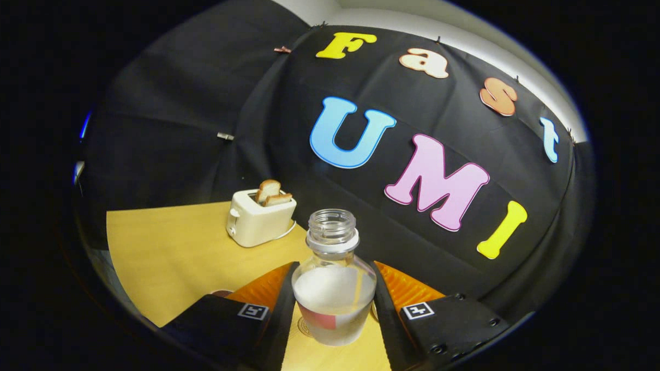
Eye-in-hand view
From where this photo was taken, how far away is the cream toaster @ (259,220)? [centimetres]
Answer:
I'd estimate 47.2 cm.
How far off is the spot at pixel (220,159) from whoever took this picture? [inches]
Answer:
Roughly 38.3 in.
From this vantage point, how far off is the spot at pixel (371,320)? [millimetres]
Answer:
The spot at pixel (371,320) sits about 365 mm away.
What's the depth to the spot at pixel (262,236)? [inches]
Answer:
Its depth is about 20.6 in.
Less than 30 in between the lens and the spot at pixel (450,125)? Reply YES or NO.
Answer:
YES
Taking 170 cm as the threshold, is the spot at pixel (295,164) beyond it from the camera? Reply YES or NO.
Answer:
NO
